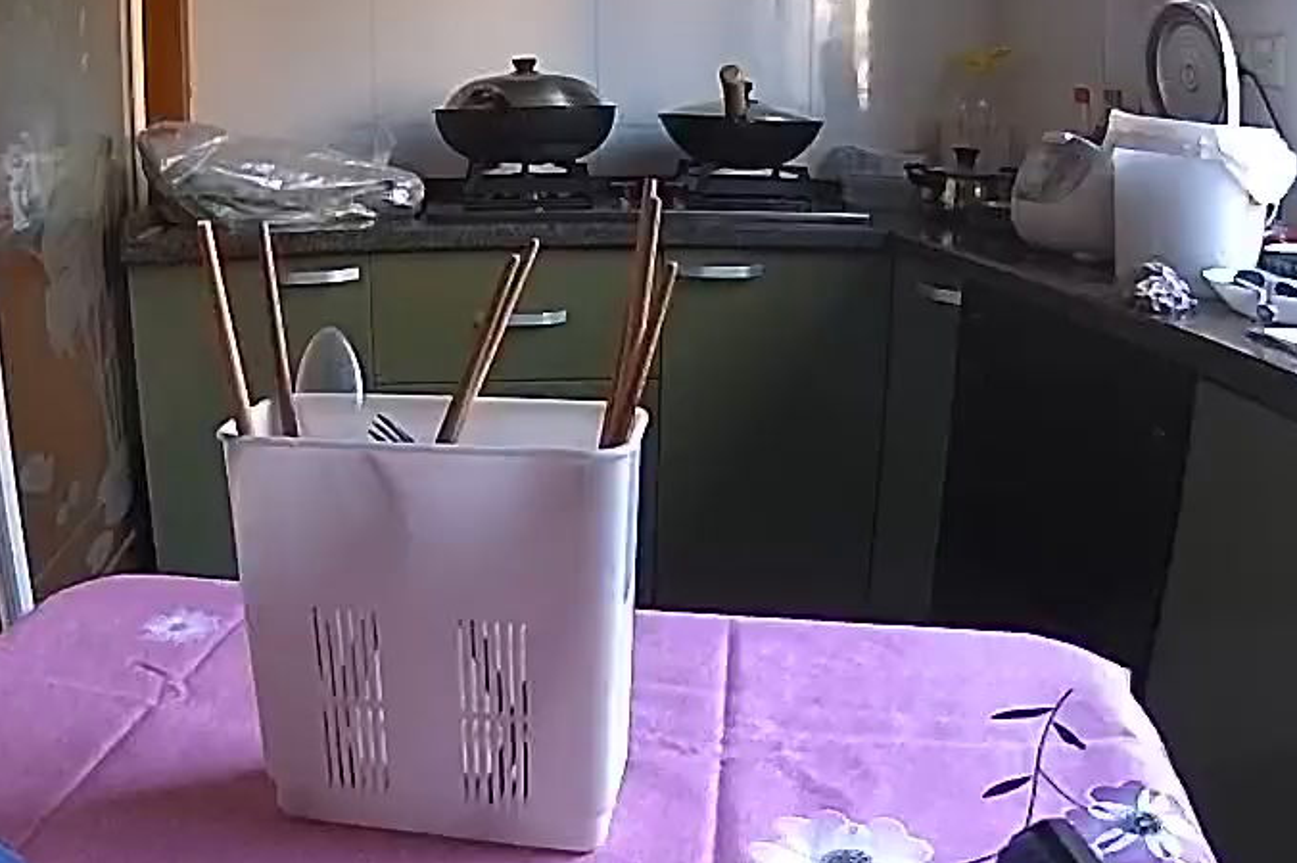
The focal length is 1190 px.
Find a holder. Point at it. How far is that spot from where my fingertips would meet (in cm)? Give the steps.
Where the fingertips would meet: at (504, 845), depth ≈ 12.9 cm
Holder: at (438, 626), depth ≈ 40.4 cm
Ahead = object depth − fingertip depth = 40.4 − 12.9 = 27.5 cm
Right of the fingertips ≈ -2.0 cm
Down from the fingertips ≈ 0.0 cm
Distance = √(ahead² + right² + down²) = √(27.5² + (-2.0)² + 0.0²) = 27.6 cm
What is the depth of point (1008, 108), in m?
2.211
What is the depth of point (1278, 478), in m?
0.893
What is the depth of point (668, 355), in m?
1.913
